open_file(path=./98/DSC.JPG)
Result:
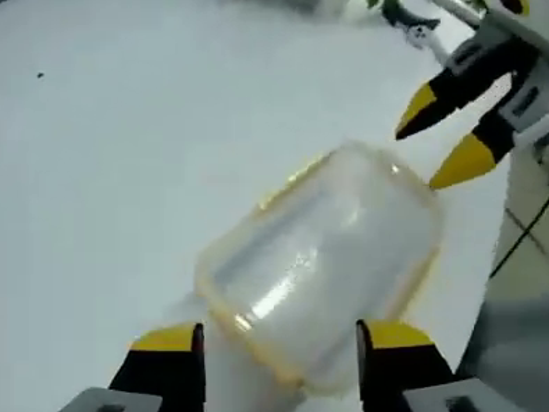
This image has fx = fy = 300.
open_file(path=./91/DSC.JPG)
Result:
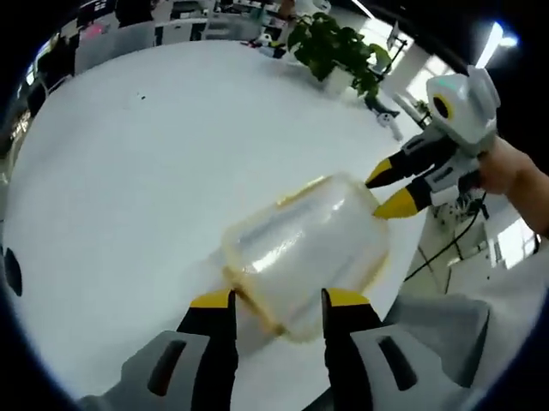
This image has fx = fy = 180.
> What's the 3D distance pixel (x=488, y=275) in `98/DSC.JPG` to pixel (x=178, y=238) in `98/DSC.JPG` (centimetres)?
33.4cm
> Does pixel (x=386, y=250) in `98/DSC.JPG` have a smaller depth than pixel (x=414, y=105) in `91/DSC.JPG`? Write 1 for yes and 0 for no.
1
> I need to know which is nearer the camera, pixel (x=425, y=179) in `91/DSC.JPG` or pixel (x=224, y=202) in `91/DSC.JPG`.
pixel (x=425, y=179) in `91/DSC.JPG`
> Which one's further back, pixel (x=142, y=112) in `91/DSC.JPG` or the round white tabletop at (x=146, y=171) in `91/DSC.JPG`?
pixel (x=142, y=112) in `91/DSC.JPG`
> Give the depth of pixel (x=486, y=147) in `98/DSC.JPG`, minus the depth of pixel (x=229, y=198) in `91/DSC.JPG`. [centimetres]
-7.4cm
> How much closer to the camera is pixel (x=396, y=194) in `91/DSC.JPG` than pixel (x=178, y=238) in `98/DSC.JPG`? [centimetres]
6.8cm
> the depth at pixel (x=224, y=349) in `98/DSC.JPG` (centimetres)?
19.0cm
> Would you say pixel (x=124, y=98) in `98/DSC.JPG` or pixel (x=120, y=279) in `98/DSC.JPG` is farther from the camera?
pixel (x=124, y=98) in `98/DSC.JPG`
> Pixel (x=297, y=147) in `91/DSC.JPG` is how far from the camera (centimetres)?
31.3cm
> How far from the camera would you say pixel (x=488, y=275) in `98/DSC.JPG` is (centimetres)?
27.2cm
